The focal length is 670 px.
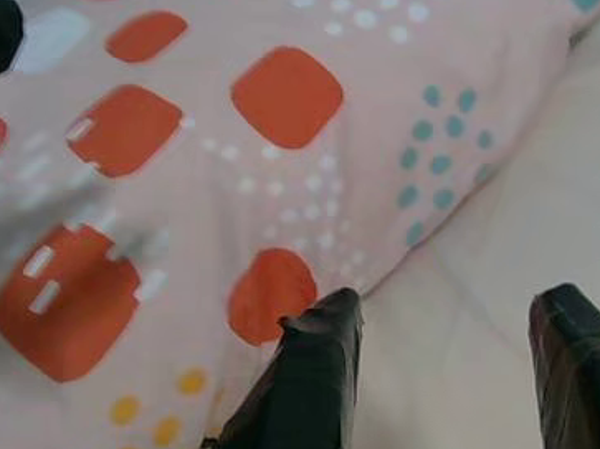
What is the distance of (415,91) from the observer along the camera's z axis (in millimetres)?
384

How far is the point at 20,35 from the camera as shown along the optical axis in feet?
0.58

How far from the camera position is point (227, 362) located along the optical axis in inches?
13.68

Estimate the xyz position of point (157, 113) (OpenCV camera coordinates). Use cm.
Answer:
(-7.4, -5.9, 36.5)

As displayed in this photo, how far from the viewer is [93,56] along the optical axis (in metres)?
0.40

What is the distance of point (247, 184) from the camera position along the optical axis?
350 millimetres

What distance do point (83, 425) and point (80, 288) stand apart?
6.3 cm

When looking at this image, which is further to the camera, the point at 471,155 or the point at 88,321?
the point at 471,155

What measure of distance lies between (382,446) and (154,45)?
10.11 inches

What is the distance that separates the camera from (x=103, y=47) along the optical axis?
0.40 metres

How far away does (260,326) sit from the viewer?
35.3cm

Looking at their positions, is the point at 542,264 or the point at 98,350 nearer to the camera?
the point at 98,350

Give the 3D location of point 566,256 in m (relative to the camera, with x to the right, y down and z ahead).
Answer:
(0.159, 0.019, 0.383)

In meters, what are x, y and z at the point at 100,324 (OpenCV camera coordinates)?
(-0.092, 0.047, 0.325)

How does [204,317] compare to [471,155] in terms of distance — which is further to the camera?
[471,155]

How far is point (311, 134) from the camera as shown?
0.36 m

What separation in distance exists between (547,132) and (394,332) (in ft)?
0.59

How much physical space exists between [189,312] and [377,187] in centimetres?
12.4

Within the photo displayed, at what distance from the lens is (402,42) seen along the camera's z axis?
38.9 centimetres

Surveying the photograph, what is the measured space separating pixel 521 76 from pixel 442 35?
6.3 centimetres

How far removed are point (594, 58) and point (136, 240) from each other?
1.157 feet
